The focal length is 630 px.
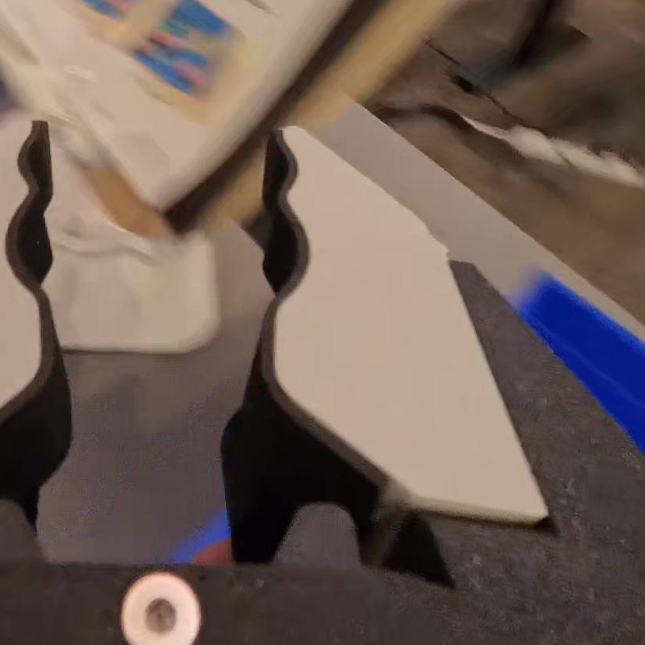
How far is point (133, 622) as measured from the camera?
0.176 feet

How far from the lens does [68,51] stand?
24.5 cm

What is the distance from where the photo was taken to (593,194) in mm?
1731

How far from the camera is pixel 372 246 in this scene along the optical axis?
0.098 metres

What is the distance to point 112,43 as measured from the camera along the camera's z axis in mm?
241

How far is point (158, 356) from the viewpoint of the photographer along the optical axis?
0.387m

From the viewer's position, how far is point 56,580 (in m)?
0.053
